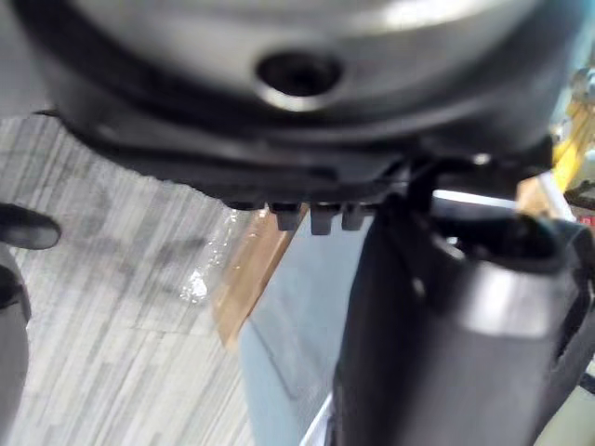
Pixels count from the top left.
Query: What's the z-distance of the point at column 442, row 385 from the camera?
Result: roughly 5.1 cm
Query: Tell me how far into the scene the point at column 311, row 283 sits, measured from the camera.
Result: roughly 44.1 cm
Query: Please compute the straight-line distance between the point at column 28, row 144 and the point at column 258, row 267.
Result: roughly 46.4 cm
